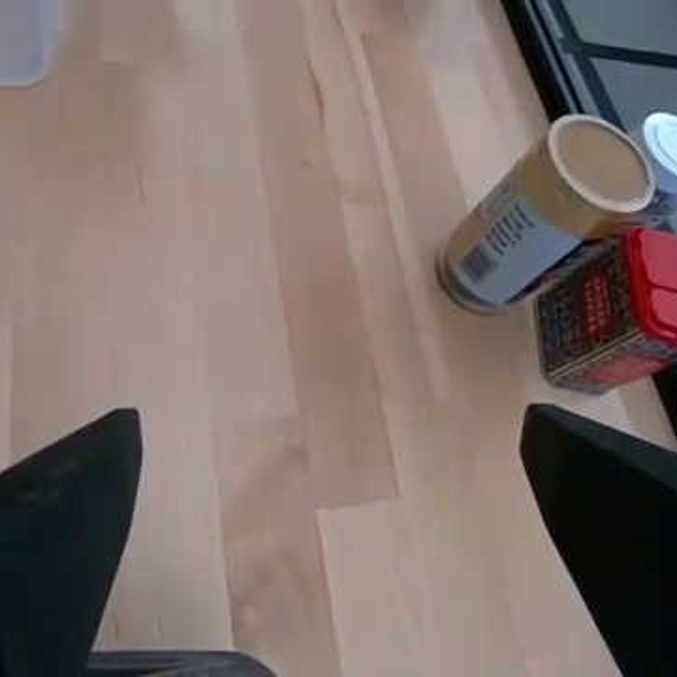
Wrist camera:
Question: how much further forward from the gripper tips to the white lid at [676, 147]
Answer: around 24.1 centimetres

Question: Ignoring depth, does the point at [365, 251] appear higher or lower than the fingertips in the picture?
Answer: higher

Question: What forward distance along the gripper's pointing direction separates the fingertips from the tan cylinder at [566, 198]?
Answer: around 19.5 centimetres

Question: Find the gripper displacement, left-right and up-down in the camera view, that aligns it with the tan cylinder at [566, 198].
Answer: 12.8 centimetres to the right / 1.7 centimetres up

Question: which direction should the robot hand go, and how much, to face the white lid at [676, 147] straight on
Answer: 20.4 centimetres to the right / 3.7 centimetres up

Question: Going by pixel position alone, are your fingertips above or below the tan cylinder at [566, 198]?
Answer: below

